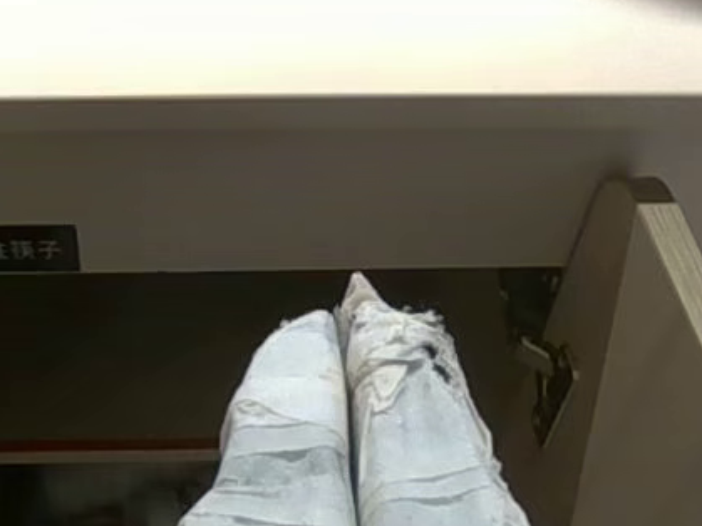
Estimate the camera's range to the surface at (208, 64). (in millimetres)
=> 377 millimetres
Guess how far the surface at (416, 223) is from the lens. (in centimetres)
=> 44.3 centimetres
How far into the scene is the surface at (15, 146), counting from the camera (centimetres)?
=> 38.3 centimetres
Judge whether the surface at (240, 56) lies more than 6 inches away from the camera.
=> yes
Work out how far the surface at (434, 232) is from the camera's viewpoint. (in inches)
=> 17.7 inches
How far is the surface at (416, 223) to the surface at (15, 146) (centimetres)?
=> 15.8 centimetres
